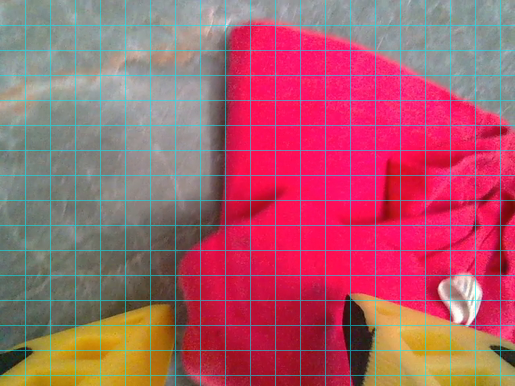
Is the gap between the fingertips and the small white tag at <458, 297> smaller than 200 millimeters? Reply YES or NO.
YES
